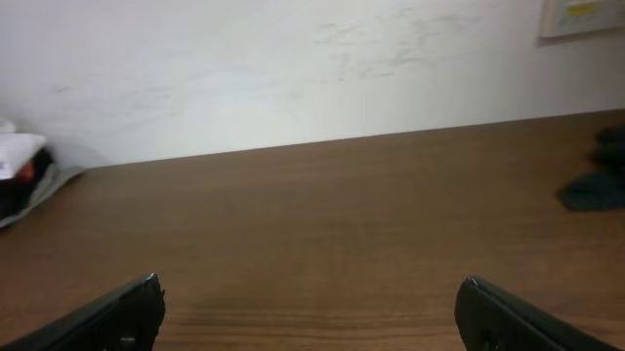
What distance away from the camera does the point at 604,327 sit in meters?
0.240

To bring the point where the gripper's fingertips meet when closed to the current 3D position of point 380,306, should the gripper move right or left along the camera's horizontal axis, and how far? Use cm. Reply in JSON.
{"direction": "right", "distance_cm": 6.4}

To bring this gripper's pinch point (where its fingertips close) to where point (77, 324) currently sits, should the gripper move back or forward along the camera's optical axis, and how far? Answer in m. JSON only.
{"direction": "back", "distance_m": 0.033}

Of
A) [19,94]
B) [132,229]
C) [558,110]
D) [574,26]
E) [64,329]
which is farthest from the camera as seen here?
[19,94]

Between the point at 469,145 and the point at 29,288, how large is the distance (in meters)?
0.646

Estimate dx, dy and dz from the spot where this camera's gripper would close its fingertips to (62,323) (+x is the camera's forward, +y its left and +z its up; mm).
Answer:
(-32, 49, 5)

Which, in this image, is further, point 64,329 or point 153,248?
point 153,248

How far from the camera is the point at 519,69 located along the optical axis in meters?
0.542

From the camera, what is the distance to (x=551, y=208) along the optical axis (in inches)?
14.28

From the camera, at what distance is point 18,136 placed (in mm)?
585

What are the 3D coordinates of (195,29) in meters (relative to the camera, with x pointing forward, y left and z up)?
(0.545, 0.197, 0.251)

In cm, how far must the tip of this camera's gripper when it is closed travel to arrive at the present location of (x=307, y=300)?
22.5

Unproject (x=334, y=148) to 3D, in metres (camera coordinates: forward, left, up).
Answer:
(0.590, -0.046, 0.048)

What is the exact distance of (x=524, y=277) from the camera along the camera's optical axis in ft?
0.946

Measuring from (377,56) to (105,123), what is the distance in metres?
0.550

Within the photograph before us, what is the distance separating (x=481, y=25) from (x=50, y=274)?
72.1cm

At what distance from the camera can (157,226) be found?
0.453 meters

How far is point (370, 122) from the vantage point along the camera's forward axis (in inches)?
23.81

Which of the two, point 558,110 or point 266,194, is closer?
point 266,194

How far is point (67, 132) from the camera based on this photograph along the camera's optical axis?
0.656m

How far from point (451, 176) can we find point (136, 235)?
17.82 inches

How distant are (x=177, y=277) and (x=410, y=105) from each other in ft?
1.553

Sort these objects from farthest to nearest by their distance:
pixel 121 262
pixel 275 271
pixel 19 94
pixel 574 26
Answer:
pixel 19 94
pixel 574 26
pixel 121 262
pixel 275 271

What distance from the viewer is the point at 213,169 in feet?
1.941

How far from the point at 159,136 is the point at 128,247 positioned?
0.294m

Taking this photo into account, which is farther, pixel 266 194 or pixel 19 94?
pixel 19 94

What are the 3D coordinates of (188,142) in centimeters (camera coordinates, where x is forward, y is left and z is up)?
(65.1, 24.8, 6.5)
